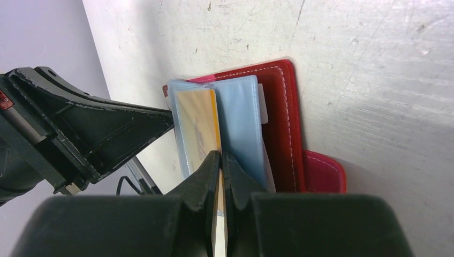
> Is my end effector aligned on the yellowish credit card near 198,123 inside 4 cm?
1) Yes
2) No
1
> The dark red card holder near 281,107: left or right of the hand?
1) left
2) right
2
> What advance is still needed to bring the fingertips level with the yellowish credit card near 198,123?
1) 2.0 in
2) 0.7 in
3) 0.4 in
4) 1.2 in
4
